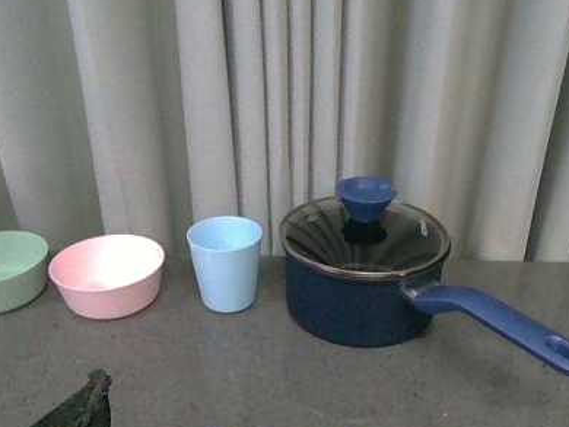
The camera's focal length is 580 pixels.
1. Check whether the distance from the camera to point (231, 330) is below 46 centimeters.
No
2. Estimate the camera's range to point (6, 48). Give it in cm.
~62.4 centimeters
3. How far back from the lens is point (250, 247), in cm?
~57.1 centimeters
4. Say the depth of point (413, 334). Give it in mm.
~556 millimeters
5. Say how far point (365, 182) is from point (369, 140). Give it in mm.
~94 millimeters
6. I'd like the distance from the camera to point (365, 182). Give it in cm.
~58.4 centimeters
